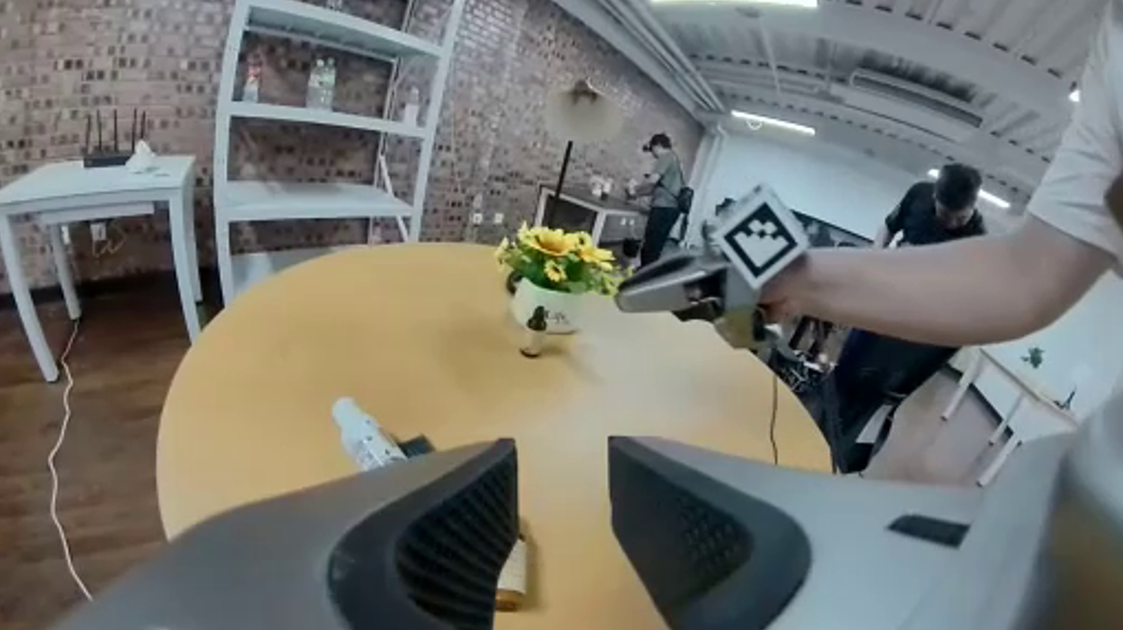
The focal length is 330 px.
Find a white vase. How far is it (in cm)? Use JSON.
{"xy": [560, 307], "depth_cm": 56.6}
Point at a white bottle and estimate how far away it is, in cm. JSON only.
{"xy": [368, 448], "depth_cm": 24.4}
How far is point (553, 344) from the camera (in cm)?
55.3
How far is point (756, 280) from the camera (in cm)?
27.5
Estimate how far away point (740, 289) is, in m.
0.28
